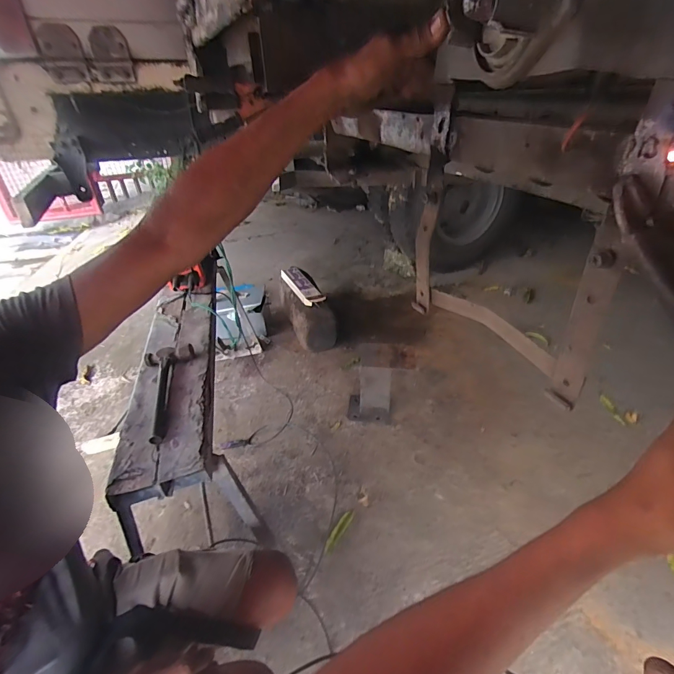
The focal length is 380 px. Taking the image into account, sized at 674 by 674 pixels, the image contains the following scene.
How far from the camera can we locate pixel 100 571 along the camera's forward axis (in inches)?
25.00

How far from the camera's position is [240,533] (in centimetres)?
99.8

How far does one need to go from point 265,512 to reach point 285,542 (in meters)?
0.100

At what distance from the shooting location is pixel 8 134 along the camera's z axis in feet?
3.843

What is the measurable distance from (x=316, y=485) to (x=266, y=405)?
392mm

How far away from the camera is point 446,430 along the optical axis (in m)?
1.270

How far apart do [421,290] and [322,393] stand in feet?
3.215

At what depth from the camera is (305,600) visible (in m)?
0.845

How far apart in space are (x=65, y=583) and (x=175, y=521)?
0.582 meters

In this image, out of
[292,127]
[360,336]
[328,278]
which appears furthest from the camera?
[328,278]

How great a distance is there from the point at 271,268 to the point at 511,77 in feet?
6.962

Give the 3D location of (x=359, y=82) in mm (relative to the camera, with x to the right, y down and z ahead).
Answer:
(23, -262, 391)

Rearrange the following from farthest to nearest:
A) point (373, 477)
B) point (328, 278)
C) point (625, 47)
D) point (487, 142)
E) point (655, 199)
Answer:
point (328, 278)
point (373, 477)
point (487, 142)
point (655, 199)
point (625, 47)

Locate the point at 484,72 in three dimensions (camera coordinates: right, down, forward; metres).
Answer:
(0.111, -0.200, 0.287)

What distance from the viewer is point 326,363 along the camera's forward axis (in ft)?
5.152

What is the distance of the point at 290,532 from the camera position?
986 mm

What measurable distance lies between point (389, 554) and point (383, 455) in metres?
0.303

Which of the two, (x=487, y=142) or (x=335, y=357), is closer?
(x=487, y=142)

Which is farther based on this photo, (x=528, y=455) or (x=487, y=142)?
(x=528, y=455)

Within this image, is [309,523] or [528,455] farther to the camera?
[528,455]

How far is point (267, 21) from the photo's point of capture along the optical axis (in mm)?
488

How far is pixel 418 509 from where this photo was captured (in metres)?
1.028

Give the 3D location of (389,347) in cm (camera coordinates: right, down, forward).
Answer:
(17.4, 3.4, 126.5)
